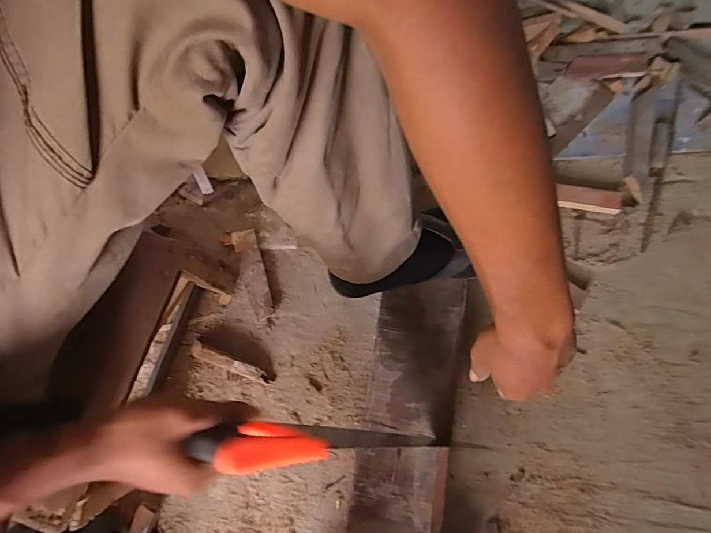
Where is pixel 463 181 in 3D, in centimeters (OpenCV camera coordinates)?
(5.7, -4.5, 21.5)

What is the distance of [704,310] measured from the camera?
659 mm

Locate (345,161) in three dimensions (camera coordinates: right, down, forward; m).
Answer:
(-0.008, -0.082, 0.319)

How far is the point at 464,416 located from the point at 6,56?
0.643 meters

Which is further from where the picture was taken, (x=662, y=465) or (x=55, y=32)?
(x=662, y=465)

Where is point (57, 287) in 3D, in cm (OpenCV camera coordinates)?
(-20.5, 1.5, 28.2)

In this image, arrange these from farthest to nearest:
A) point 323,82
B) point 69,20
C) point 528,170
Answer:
point 323,82
point 528,170
point 69,20

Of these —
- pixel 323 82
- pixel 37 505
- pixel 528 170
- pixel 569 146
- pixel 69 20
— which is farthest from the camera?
pixel 569 146

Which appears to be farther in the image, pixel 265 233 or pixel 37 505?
pixel 265 233

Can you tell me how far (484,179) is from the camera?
8.38 inches

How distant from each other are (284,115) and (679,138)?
79.5 centimetres

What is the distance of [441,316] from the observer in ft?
1.871

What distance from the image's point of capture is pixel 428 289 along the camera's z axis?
0.586m

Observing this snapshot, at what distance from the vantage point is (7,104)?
0.650 feet

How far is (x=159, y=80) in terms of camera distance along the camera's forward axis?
19.3cm

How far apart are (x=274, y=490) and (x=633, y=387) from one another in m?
0.572

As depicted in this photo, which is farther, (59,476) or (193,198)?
(193,198)

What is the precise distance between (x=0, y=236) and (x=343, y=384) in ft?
1.591

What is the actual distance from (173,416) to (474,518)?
498 mm

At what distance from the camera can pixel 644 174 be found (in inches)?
27.42

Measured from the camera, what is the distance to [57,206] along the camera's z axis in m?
0.231

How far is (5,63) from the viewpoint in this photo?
0.187 meters

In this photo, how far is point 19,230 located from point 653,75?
3.052ft
